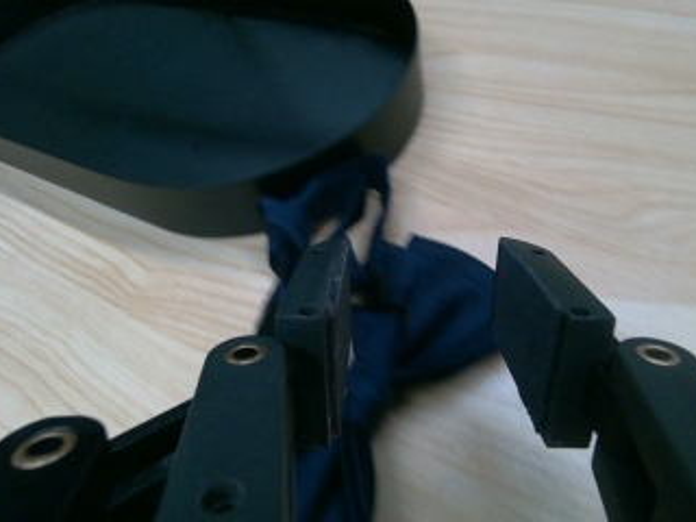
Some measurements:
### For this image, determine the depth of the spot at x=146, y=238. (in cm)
About 19.7 centimetres.

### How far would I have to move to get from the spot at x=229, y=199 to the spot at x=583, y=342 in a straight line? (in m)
It comes to 0.128 metres.

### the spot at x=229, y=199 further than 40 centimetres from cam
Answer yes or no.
No

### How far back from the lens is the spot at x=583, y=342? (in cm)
I'd say 7.2 centimetres.

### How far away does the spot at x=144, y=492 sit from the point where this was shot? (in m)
0.064 metres from the camera.

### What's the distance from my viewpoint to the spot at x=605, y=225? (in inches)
It's 6.2 inches away.

